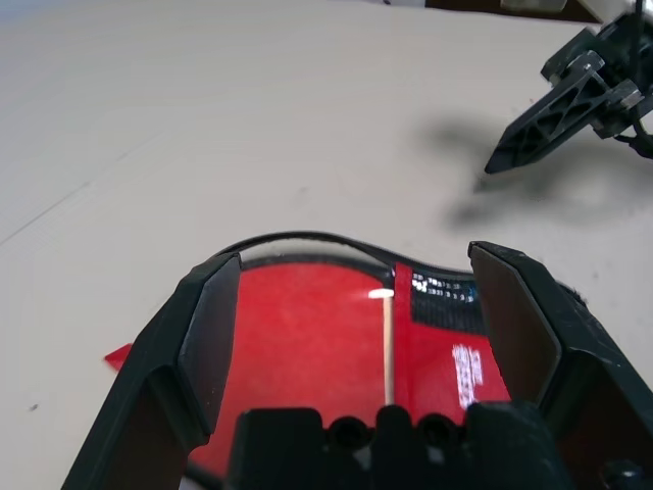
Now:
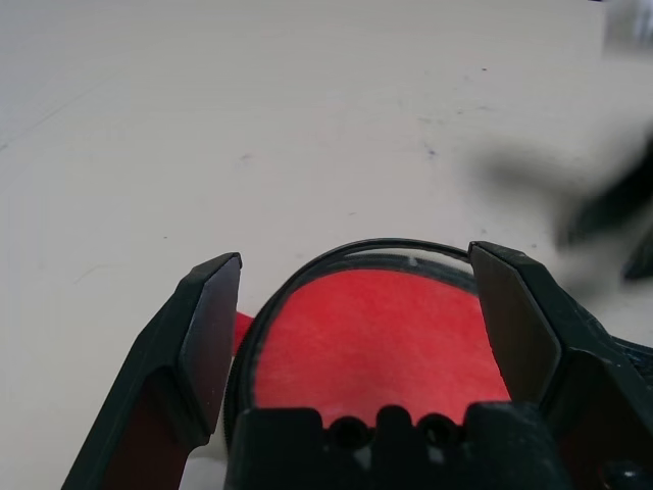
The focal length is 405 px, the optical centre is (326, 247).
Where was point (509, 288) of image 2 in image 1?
on the gripper
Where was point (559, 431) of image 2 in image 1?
on the gripper
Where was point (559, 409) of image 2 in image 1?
on the gripper
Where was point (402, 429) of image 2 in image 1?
on the gripper
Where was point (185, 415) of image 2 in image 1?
on the gripper
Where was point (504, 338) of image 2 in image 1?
on the gripper
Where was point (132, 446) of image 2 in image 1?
on the gripper
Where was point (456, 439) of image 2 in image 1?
on the gripper
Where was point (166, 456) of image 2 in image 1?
on the gripper
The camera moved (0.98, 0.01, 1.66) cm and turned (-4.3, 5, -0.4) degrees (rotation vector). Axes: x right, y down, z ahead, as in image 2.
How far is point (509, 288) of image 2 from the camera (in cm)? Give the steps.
Same point in image 1: it moves with the camera, so can't triangulate
Estimated depth ≈ 9.7 cm
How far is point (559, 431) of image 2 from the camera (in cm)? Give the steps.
Same point in image 1: it moves with the camera, so can't triangulate
Estimated depth ≈ 7.9 cm
